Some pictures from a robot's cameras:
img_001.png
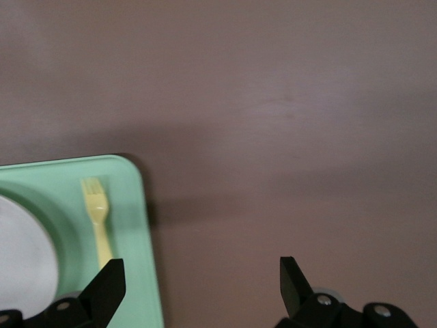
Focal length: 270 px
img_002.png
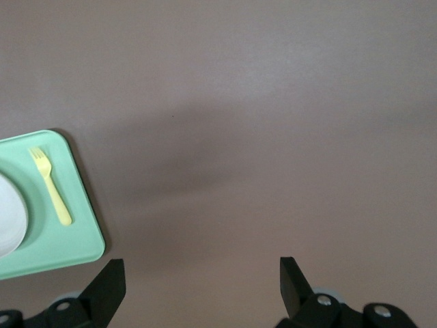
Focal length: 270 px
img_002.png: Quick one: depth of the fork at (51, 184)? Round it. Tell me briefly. Depth: 0.48 m.
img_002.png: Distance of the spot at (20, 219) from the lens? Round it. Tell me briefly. Around 0.50 m.
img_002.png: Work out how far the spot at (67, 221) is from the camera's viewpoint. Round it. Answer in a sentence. It's about 0.50 m away.
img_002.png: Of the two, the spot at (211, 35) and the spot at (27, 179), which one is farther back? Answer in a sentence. The spot at (27, 179) is farther.
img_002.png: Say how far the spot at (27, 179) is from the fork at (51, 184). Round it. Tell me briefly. Straight line: 0.05 m.
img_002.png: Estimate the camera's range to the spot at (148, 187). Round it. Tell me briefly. Depth: 0.49 m.
